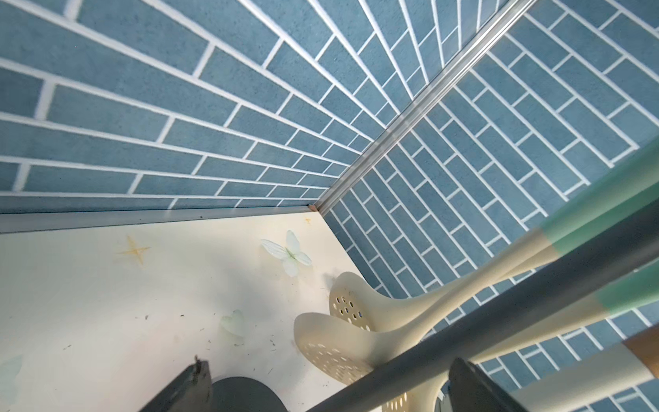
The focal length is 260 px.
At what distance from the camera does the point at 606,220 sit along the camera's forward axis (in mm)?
131

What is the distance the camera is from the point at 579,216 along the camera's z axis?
5.35 inches

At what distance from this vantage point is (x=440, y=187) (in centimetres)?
60.8

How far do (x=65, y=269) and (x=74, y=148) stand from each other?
0.336 ft

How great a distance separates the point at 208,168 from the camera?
0.353 m

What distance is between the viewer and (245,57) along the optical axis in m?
0.265

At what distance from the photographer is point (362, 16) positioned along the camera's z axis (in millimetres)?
314

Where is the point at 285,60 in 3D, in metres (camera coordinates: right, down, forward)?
(-0.049, -0.147, 0.295)

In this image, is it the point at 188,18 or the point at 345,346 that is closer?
the point at 345,346

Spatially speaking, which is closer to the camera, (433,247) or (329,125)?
(329,125)

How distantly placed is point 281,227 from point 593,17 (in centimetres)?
66.9

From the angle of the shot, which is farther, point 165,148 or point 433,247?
point 433,247

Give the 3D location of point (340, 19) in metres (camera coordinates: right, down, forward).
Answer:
(0.012, -0.191, 0.299)

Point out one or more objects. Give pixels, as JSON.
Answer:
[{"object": "kitchen utensil rack", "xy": [512, 309]}]

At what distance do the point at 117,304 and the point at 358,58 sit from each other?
0.382 m

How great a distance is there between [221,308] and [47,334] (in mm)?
149

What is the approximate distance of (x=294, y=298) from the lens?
0.422 m

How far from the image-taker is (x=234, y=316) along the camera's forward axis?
1.075 ft
